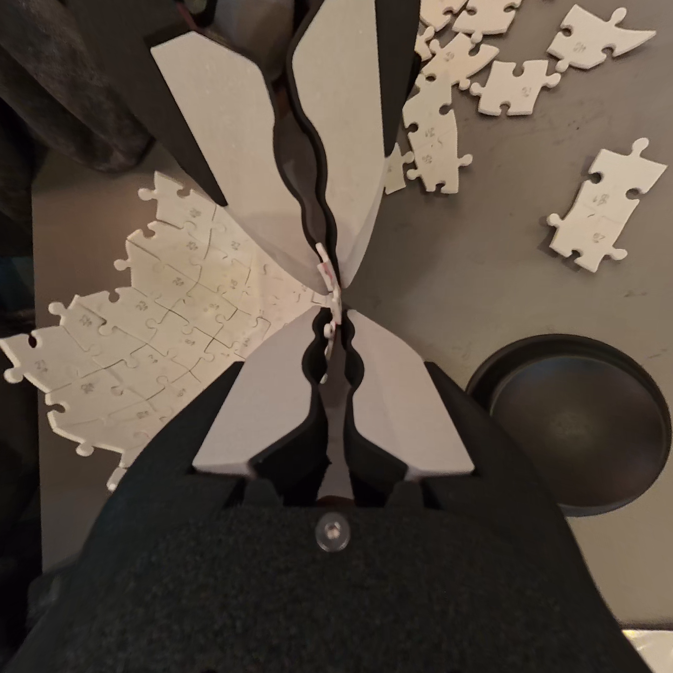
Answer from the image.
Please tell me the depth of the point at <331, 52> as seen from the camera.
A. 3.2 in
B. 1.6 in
A
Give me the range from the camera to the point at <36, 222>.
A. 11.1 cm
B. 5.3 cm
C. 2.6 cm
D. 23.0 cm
D
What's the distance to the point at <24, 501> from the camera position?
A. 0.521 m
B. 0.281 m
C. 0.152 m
B
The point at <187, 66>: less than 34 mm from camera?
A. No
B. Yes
A
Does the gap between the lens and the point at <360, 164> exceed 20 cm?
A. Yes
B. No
B
